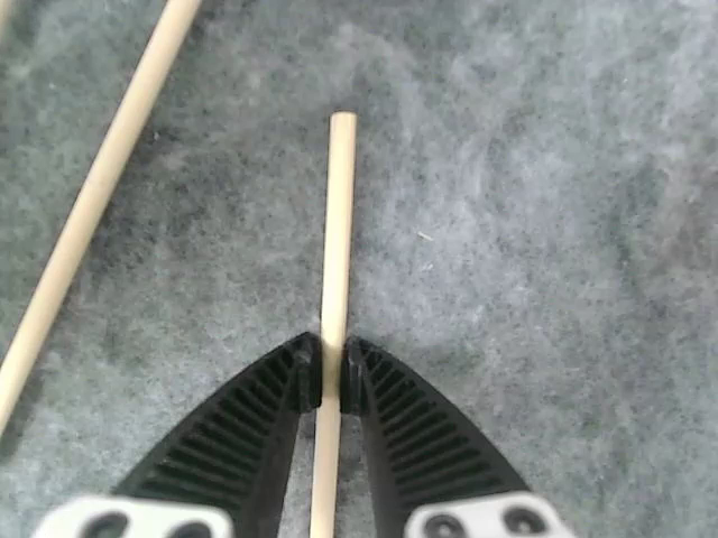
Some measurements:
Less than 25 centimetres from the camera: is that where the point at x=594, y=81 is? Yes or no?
yes

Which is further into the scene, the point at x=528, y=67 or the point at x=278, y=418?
point at x=528, y=67

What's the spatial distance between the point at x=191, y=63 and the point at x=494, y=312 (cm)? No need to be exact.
11

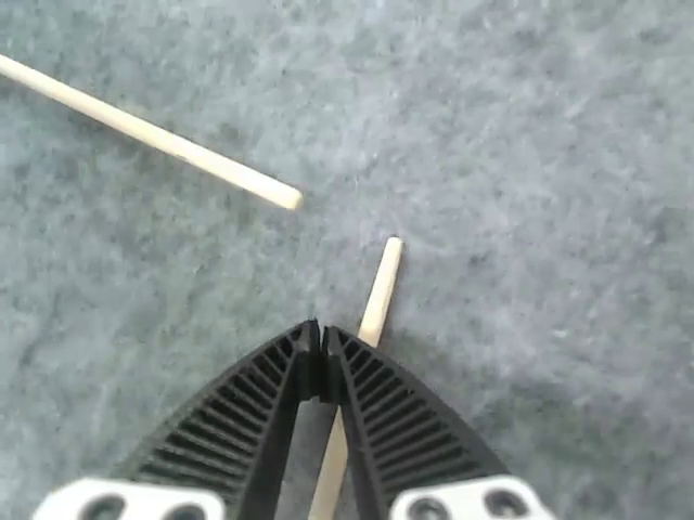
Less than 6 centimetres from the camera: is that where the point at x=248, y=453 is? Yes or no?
no

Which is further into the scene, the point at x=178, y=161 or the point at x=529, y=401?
point at x=178, y=161

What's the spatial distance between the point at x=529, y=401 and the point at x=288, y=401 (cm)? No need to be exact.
6

